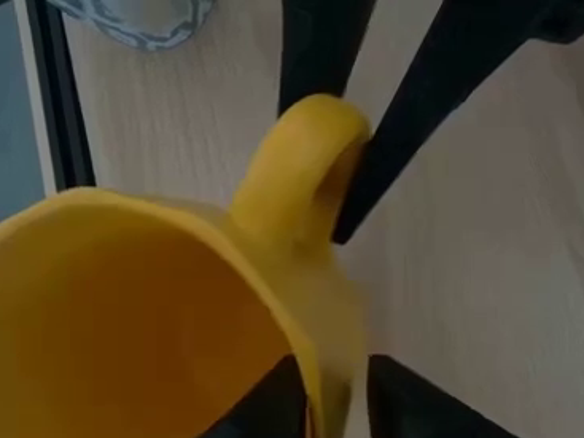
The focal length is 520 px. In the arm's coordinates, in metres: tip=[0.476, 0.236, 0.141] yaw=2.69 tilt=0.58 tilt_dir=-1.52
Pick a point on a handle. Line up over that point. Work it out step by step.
Handle: pixel (287, 204)
Going straight down, the gripper lands at: (347, 382)
Gap right in the image: about -0.006 m
Gap up in the image: about 0.034 m
Image right, in the arm's axes = (cos(yaw), sin(yaw)) = (cos(2.69), sin(2.69)) = (-0.900, 0.436)
Image up, in the arm's axes = (-sin(yaw), cos(yaw)) = (-0.436, -0.900)
Move = gap right * image right + gap up * image up = -0.006 * (-0.900, 0.436) + 0.034 * (-0.436, -0.900) = (-0.009, -0.033) m
Target = tip + move = (0.476, 0.236) + (-0.009, -0.033) = (0.467, 0.203) m
Distance to move = sqrt((-0.009)^2 + (-0.033)^2) = 0.034 m
Lined up before the move (within 0.02 m)? 0.034 >= 0.02, so no
